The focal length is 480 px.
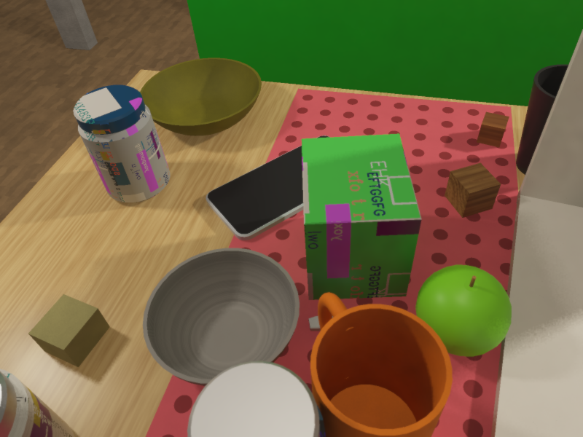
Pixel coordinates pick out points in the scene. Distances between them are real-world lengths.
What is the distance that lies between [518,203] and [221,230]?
28.5 cm

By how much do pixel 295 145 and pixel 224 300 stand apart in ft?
0.720

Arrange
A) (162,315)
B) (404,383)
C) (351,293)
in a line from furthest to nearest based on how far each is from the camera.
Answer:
(351,293) → (162,315) → (404,383)

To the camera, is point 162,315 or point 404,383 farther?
point 162,315

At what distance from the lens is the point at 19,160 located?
5.351 feet

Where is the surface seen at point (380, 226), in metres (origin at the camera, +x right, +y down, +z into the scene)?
(0.062, 0.006, 0.337)

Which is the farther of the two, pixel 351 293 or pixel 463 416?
pixel 351 293

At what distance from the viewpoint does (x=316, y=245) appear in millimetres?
351

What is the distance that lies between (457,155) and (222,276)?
0.949 ft

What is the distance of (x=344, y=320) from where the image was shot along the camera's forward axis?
27.5 centimetres

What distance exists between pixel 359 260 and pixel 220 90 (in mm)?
353

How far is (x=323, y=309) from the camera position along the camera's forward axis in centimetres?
31.7

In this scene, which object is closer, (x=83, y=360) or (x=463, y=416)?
(x=463, y=416)

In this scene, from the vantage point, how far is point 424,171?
50.5 cm

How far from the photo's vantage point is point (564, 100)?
0.378m

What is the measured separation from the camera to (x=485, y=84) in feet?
2.537

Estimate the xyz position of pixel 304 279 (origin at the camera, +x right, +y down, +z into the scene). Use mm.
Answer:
(11, 53, 419)

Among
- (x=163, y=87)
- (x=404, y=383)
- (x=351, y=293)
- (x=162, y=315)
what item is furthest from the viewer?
(x=163, y=87)

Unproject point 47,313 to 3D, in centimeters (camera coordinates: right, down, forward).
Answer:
(-19.2, 7.5, 37.8)

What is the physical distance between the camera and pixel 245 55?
0.854 metres

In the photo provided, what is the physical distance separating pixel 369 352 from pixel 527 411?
0.115 m

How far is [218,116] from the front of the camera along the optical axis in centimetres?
58.9

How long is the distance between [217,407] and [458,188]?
0.320m
